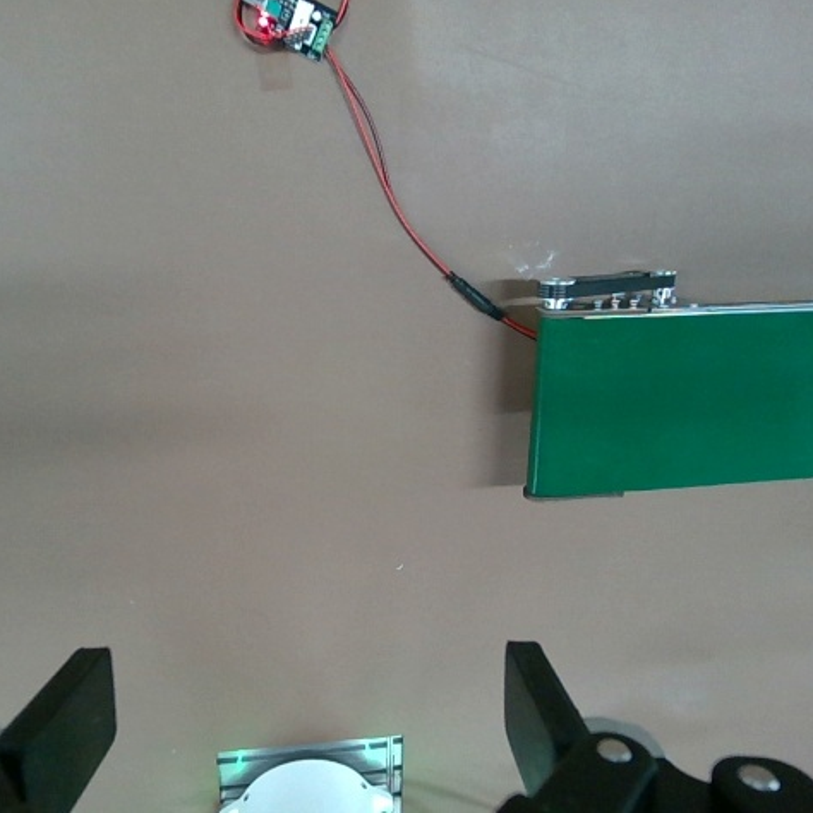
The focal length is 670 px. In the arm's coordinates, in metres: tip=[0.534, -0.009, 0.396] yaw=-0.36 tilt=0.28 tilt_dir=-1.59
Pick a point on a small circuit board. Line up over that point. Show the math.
Small circuit board: pixel (294, 19)
Where the gripper would land: (293, 314)
Error right in the image ≈ 0.009 m
Error up in the image ≈ 0.211 m
Image right, in the arm's axes = (cos(yaw), sin(yaw)) = (cos(-0.36), sin(-0.36)) = (0.936, -0.352)
Image up, in the arm's axes = (-sin(yaw), cos(yaw)) = (0.352, 0.936)
Move = error right · image right + error up · image up = 0.009 · (0.936, -0.352) + 0.211 · (0.352, 0.936) = (0.083, 0.194) m
Goal = tip + move = (0.534, -0.009) + (0.083, 0.194) = (0.617, 0.185) m
Distance to move = √(0.083² + 0.194²) = 0.211 m
Lined up to begin with (within 0.02 m)? 0.211 ≥ 0.02, so no
